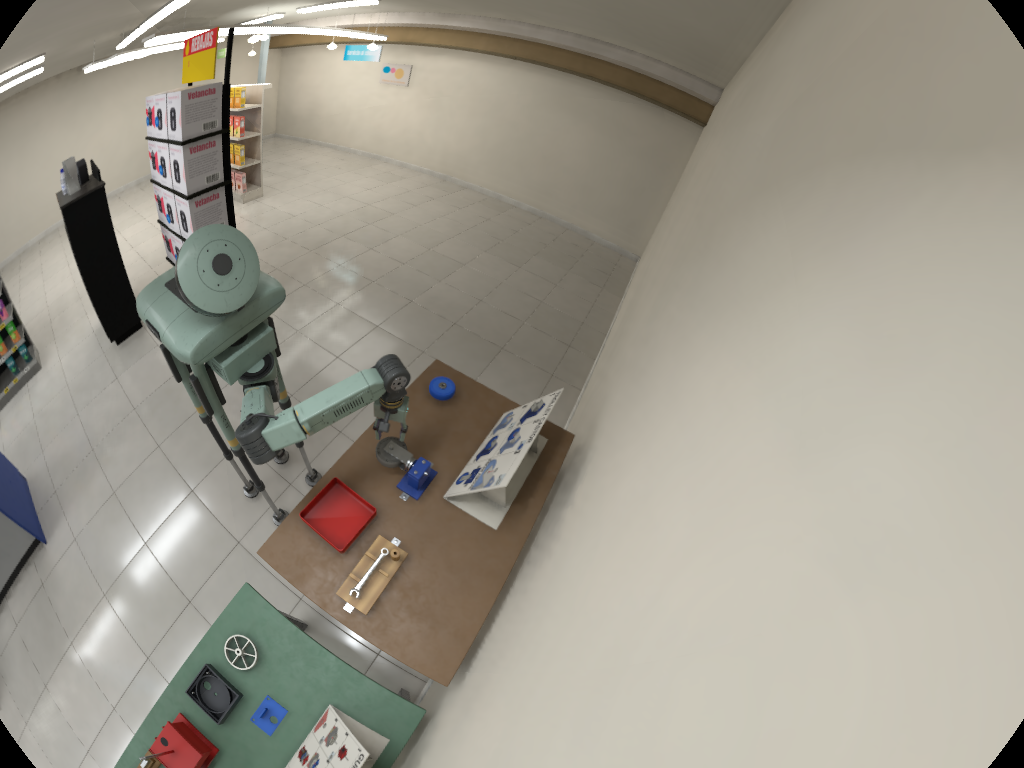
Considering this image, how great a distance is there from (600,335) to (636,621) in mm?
3339

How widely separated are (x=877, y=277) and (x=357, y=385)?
85.2 cm

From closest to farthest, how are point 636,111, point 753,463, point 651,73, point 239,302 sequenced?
point 753,463
point 239,302
point 651,73
point 636,111

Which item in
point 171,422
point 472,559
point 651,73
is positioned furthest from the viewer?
point 651,73

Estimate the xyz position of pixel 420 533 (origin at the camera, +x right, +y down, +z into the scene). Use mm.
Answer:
(-268, 437, 997)

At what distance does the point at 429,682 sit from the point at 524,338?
8.461ft

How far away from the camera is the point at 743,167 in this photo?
0.699 meters

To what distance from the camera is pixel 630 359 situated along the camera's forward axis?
48.61 inches

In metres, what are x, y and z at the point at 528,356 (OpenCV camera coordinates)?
(0.133, -0.221, 2.962)

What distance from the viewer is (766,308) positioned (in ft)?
1.125

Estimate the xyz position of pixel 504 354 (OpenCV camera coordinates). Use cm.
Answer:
(-5.9, -23.3, 290.1)

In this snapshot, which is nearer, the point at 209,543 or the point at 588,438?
the point at 588,438

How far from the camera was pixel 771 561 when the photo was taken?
0.551 ft

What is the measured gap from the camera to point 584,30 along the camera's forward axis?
2.519 meters

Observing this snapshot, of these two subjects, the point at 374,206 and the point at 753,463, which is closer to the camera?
the point at 753,463

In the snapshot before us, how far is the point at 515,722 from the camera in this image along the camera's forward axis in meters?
0.331

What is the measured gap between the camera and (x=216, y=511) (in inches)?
57.48

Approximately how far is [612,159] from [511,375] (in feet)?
12.168

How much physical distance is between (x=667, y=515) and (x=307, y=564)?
0.943 meters

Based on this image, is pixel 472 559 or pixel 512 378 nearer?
pixel 472 559

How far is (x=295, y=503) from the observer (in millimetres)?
1670

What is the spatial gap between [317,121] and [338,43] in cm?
183.9

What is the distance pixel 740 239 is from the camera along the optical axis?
53.8cm
